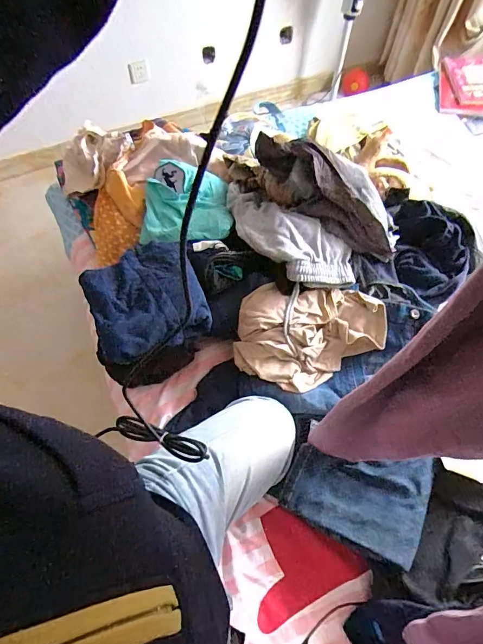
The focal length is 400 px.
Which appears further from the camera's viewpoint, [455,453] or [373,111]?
[373,111]

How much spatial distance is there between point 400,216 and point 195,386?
68.7 cm

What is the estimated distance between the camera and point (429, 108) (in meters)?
1.348

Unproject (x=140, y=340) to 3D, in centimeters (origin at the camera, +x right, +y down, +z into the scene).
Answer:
(-18.9, 3.4, 73.7)

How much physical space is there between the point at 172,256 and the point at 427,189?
0.821 metres

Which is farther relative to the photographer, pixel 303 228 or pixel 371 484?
pixel 303 228

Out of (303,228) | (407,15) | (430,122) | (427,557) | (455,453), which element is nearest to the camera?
(455,453)

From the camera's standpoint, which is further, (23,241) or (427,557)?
(23,241)

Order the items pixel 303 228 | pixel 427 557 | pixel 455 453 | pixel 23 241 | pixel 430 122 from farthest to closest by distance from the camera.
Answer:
pixel 23 241, pixel 430 122, pixel 303 228, pixel 427 557, pixel 455 453

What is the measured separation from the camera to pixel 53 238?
170.6 cm

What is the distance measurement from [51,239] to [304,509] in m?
1.526

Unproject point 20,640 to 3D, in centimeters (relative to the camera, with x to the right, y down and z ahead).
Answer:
(-8.1, 11.6, 14.4)

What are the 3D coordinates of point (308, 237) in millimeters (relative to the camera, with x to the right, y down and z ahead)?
(144, -182, 848)

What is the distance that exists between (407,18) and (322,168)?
1917mm

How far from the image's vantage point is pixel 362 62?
2.245 meters

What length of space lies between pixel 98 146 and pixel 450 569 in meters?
1.131

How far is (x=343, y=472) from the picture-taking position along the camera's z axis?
73.8cm

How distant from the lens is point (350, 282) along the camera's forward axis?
85.4 cm

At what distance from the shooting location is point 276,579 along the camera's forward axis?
70.0cm

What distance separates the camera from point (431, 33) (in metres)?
2.018

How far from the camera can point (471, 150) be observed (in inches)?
51.17

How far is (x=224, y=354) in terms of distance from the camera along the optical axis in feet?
2.915

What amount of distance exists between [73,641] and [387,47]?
2.754 metres
